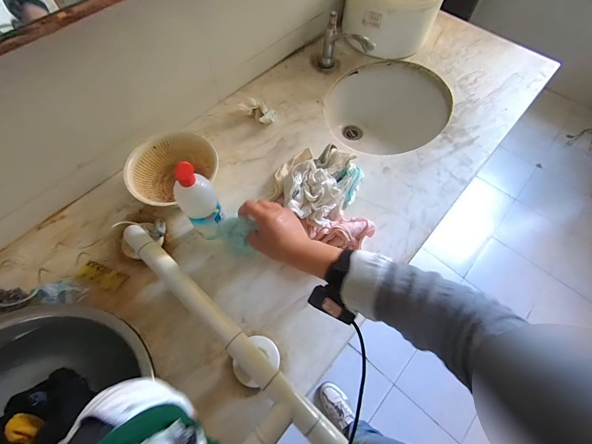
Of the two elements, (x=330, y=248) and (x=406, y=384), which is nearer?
(x=330, y=248)

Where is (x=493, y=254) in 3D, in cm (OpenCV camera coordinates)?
(106.8, 17.7, 158.1)

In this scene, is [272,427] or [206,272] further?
[206,272]

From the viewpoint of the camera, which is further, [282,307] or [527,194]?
[527,194]

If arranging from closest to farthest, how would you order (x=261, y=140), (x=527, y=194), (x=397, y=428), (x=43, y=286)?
1. (x=43, y=286)
2. (x=261, y=140)
3. (x=397, y=428)
4. (x=527, y=194)

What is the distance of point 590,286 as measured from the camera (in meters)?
1.414

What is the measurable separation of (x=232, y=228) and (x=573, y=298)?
5.725 feet

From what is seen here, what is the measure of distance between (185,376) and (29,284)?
13.49 inches

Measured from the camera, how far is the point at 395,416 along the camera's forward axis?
117.3 centimetres

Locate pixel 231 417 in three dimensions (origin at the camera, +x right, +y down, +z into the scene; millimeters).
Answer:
(-100, 301, 450)

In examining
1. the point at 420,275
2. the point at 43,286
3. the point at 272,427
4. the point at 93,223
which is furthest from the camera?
the point at 93,223

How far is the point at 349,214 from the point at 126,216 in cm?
45.9

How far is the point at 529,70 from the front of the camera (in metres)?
0.840

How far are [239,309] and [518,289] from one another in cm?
167.9

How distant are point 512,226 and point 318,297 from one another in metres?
1.608

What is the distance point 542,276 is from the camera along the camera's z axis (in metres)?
1.455

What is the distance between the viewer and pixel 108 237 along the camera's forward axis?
0.575 meters

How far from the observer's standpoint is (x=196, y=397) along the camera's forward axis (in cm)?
45.6

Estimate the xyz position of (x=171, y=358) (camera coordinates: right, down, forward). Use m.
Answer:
(-0.209, 0.229, 0.490)

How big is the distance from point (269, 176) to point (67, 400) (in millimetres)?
518

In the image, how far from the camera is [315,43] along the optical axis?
87.5 cm

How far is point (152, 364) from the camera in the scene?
0.481m

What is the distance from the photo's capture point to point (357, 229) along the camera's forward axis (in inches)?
20.86
